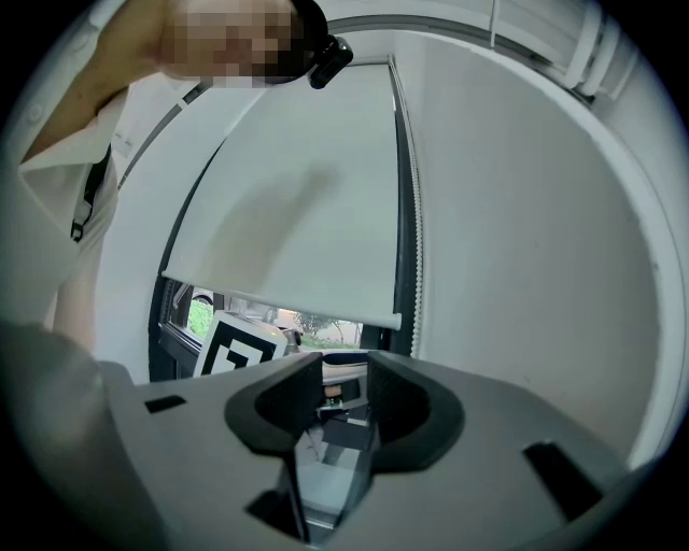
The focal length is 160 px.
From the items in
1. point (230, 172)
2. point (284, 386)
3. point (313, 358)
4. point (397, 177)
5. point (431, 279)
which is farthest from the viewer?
point (230, 172)

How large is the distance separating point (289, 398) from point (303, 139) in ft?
1.806

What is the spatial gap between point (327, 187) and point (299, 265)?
173 mm

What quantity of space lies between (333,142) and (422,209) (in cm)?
30.0

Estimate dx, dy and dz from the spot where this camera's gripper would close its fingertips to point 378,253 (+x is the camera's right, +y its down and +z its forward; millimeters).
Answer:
(59, -81, 145)

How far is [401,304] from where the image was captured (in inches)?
8.90

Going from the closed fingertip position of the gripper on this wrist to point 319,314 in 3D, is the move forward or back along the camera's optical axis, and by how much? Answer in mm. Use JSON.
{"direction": "forward", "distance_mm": 132}

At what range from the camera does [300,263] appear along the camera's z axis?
0.269m

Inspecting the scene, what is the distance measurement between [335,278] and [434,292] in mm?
148

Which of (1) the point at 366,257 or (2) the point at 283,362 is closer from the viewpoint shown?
(2) the point at 283,362

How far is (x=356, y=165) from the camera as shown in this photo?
0.320 metres

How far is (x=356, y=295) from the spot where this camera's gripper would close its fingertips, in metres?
0.133

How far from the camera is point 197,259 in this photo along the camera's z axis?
1.092 ft

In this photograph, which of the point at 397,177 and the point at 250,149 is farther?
the point at 250,149

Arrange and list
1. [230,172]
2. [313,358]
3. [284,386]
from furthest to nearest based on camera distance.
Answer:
[230,172], [313,358], [284,386]

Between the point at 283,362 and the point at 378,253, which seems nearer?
the point at 283,362

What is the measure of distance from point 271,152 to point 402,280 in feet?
1.615

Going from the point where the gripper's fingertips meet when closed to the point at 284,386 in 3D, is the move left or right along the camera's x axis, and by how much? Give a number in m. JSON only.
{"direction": "left", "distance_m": 0.022}

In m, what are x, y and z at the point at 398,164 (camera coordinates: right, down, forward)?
(0.116, -0.233, 0.306)

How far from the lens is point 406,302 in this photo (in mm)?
224

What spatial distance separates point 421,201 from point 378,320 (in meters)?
0.219

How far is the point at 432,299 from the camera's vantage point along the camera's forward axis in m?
0.207

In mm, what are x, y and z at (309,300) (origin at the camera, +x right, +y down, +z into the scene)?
(-56, 46, 246)

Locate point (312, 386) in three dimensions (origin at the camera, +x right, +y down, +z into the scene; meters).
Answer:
(-0.022, 0.077, 0.093)

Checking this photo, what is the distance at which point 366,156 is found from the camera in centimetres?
32.6

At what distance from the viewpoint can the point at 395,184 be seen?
289 mm

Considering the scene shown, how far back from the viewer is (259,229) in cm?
31.1
